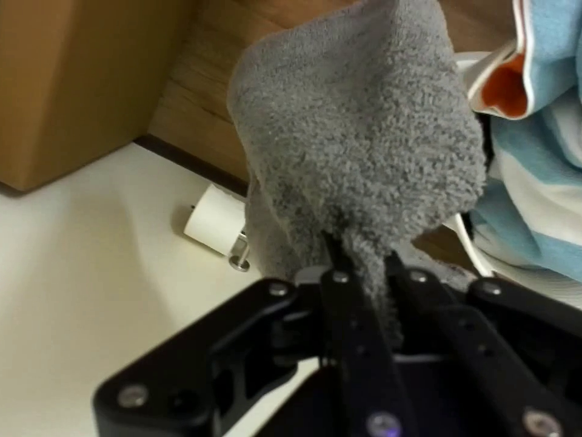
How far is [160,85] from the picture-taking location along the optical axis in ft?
3.901

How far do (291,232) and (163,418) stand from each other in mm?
83

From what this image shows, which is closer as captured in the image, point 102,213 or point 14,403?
point 14,403

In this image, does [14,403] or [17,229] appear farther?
[17,229]

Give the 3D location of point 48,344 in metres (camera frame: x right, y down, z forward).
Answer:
(-0.333, 0.173, 0.599)

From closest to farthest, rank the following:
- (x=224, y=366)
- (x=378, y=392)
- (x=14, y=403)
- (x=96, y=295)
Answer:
(x=378, y=392)
(x=224, y=366)
(x=14, y=403)
(x=96, y=295)

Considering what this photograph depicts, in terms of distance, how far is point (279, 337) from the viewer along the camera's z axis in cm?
11.9

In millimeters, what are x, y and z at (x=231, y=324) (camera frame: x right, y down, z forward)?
(-14, 25, 106)

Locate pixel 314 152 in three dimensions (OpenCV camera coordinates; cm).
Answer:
(0.8, -2.2, 14.7)

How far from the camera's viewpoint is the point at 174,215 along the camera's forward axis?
40.85 inches

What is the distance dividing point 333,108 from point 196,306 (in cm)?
71.2

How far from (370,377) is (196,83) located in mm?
1388

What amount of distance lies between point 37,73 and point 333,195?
0.687m

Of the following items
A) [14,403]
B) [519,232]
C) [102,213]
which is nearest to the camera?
[14,403]

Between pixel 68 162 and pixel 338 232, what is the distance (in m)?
0.844

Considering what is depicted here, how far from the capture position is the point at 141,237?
898mm

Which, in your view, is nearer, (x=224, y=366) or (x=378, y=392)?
(x=378, y=392)

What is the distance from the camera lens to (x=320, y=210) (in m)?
0.143

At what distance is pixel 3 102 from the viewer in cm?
68.1

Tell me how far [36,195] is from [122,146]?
0.393 metres

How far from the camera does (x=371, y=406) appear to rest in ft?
0.239

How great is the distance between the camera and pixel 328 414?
82 millimetres

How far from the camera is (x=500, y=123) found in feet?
1.882
